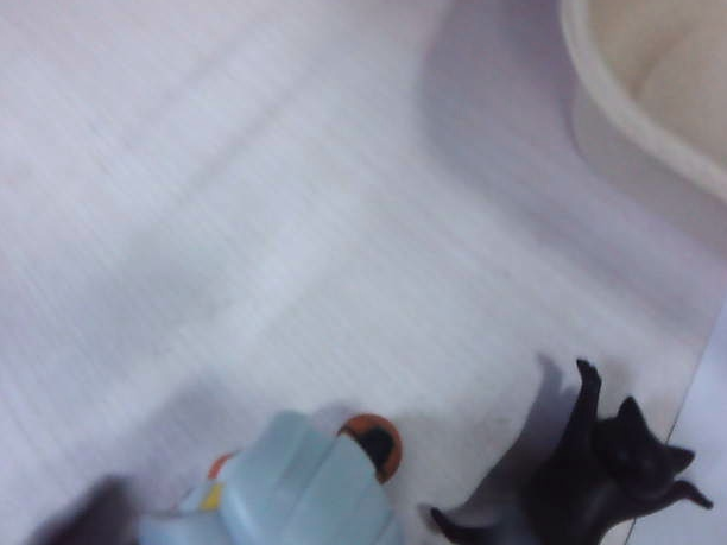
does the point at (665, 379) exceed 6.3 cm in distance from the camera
yes
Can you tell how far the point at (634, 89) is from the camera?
16.0 cm from the camera.
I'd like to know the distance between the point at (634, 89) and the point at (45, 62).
They're about 17.9 cm apart.
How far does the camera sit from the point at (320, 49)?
About 16.7 cm.
